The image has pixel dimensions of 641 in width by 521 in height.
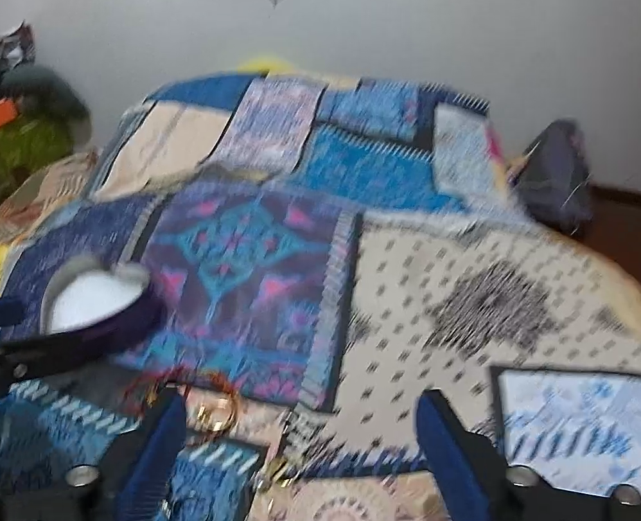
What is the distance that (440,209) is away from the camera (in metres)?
0.53

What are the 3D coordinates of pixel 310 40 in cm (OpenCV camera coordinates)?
(-2.6, -83.7, 134.3)

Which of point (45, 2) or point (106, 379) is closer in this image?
point (106, 379)

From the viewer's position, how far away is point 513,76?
1.30 metres

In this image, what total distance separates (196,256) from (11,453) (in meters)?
0.23

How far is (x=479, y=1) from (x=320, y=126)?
1.02 m

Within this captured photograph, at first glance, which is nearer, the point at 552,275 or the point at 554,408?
the point at 554,408

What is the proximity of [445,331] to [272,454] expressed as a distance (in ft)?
0.46

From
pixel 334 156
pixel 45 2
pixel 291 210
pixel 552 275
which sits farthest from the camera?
pixel 45 2

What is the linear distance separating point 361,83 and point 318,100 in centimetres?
13.4

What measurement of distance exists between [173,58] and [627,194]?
2128 millimetres

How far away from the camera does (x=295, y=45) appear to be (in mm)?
1362

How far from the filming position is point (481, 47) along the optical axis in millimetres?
1258

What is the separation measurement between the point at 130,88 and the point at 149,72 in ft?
0.41

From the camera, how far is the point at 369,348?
0.27 m

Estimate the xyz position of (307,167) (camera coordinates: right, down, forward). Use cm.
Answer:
(-2.1, -15.3, 64.0)

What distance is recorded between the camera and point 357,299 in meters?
0.30

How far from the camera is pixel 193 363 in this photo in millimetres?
263

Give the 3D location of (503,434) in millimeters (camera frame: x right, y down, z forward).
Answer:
(90, 82, 164)

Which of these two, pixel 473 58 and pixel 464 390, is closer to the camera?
pixel 464 390

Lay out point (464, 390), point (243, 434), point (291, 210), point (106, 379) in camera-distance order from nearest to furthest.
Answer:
1. point (464, 390)
2. point (243, 434)
3. point (106, 379)
4. point (291, 210)

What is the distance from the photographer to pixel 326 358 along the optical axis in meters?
0.27

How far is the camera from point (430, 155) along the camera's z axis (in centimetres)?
69.4
